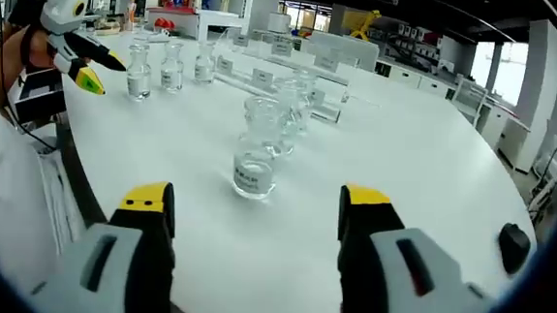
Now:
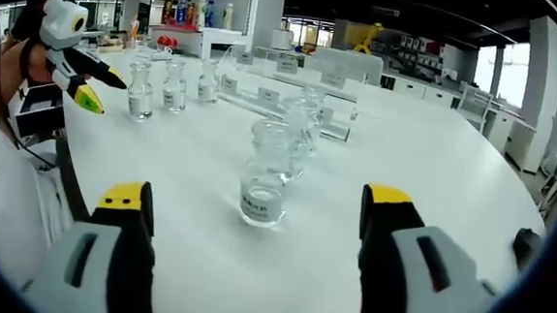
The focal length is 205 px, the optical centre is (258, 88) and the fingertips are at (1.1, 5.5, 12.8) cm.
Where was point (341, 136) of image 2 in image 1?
[332, 117]
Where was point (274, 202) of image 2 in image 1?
[265, 175]
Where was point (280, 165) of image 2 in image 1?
[270, 139]
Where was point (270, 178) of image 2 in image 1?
[261, 153]
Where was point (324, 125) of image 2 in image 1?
[314, 106]
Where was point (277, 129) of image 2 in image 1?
[267, 104]
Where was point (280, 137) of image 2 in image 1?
[270, 111]
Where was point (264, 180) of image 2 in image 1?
[256, 155]
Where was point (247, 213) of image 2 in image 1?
[239, 185]
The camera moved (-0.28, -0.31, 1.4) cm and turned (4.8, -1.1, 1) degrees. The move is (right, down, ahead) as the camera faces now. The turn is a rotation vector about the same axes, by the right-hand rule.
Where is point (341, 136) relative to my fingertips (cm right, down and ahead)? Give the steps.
Same point in image 1: (332, 117)
Lens distortion: small
Corrected for the turn = (332, 117) rotated by (-4.8, 1.1, -1) degrees = (338, 134)
Shift in x = 338 - 341 = -3 px, too small to triangulate
Depth by eye ≈ 34.1 cm
Right of the camera ≈ 15.0 cm
Down from the camera ≈ 8.5 cm
From the fingertips = (right, down, depth) - fingertips = (15.0, 8.5, 34.1) - (1.1, 5.5, 12.8) = (13.9, 3.0, 21.3) cm
If I closed now, would that point be between the fingertips? no
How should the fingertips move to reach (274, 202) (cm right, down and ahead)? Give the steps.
Same point in image 1: (265, 175)
Lens distortion: too large to triangulate
Depth by eye ≈ 14.4 cm
Right of the camera ≈ 1.3 cm
Down from the camera ≈ 9.0 cm
From the fingertips = (right, down, depth) - fingertips = (1.3, 9.0, 14.4) - (1.1, 5.5, 12.8) = (0.2, 3.5, 1.6) cm
If I closed now, would that point be between the fingertips? no
